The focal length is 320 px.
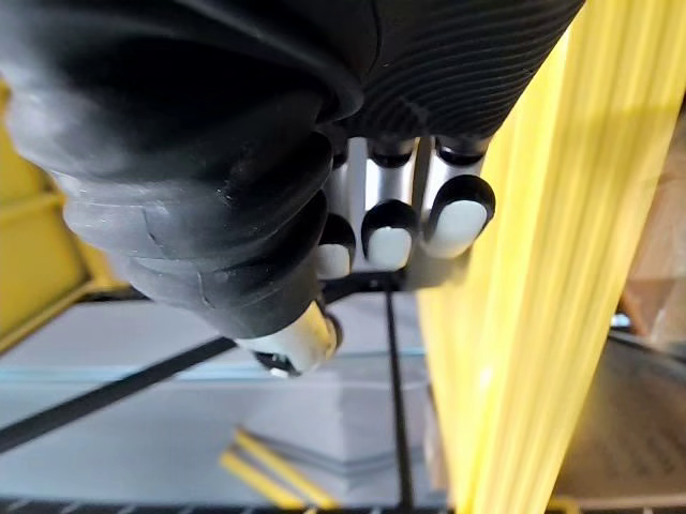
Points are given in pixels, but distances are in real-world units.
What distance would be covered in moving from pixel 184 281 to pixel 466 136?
0.092 m

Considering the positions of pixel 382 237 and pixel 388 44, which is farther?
pixel 382 237

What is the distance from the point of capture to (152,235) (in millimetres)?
61

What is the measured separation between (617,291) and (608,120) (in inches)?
3.23

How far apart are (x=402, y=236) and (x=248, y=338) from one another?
66 millimetres

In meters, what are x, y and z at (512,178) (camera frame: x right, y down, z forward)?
(0.086, -0.045, 0.158)

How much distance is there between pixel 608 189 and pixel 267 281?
0.454 ft

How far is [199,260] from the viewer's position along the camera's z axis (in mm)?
70

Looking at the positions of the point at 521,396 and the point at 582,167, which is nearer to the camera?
the point at 582,167

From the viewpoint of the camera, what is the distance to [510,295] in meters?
0.165

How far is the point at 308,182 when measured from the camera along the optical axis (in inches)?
2.75

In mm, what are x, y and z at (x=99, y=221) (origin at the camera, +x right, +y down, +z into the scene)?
(-45, -9, 60)

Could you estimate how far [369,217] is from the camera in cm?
12.3

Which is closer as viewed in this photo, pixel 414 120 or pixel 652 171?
pixel 414 120

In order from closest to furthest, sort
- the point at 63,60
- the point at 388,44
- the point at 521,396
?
1. the point at 63,60
2. the point at 388,44
3. the point at 521,396

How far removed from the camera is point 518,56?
0.237 ft

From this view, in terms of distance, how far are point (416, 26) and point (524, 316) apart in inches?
5.57

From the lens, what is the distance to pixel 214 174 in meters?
0.054

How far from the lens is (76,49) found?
1.71 inches

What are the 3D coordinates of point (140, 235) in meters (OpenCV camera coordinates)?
(-0.037, -0.007, 0.061)

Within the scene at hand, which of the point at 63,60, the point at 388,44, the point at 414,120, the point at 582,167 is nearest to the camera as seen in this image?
the point at 63,60

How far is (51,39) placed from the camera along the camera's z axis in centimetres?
4.2

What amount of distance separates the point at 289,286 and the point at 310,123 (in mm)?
51
